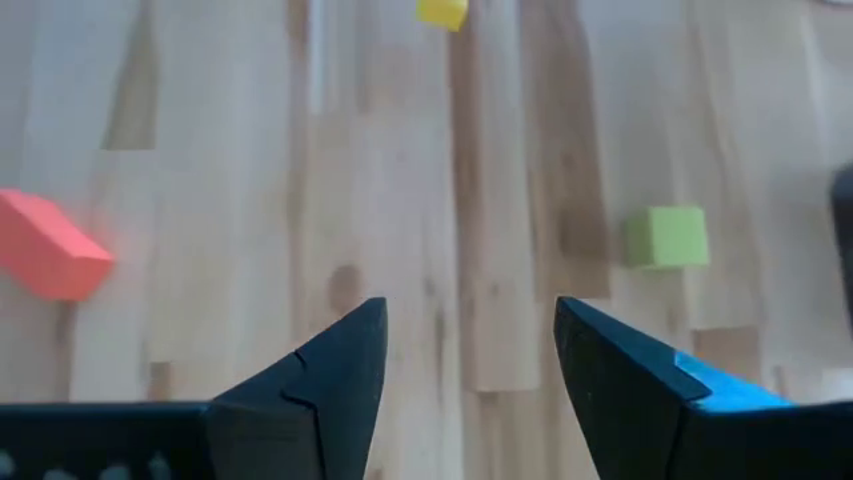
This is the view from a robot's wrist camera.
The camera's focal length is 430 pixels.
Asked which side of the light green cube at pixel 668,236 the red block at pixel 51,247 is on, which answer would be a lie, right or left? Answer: Right.
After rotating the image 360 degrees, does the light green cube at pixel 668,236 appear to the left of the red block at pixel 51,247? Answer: No.
